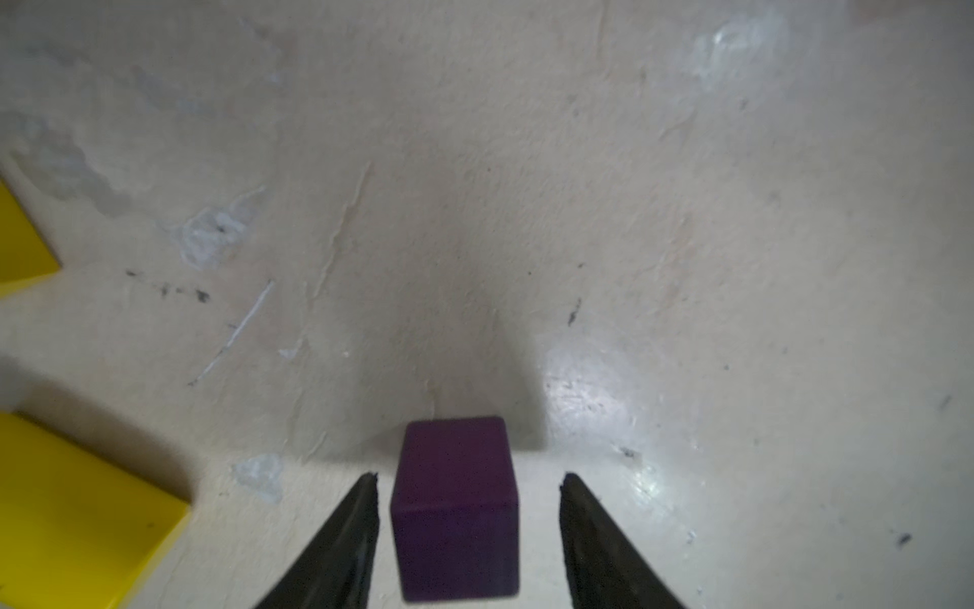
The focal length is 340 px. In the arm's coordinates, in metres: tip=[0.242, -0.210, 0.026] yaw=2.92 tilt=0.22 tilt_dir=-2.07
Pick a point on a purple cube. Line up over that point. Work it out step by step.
Purple cube: pixel (456, 507)
Where the gripper would land: (471, 488)
Error right in the picture ~ -0.004 m
Error up in the picture ~ 0.010 m (as if seen from straight overhead; perspective puts the point's pixel below the landing spot)
Picture right, in the arm's axes = (cos(yaw), sin(yaw)) = (cos(2.92), sin(2.92)) = (-0.976, 0.220)
Picture up, in the arm's axes = (-sin(yaw), cos(yaw)) = (-0.220, -0.976)
Move = error right * picture right + error up * picture up = -0.004 * (-0.976, 0.220) + 0.010 * (-0.220, -0.976) = (0.002, -0.011) m
Goal = tip + move = (0.242, -0.210) + (0.002, -0.011) = (0.244, -0.221) m
Length of the move = sqrt(0.002**2 + (-0.011)**2) = 0.011 m
Lined up before moving (within 0.02 m)? 0.011 < 0.02, so yes
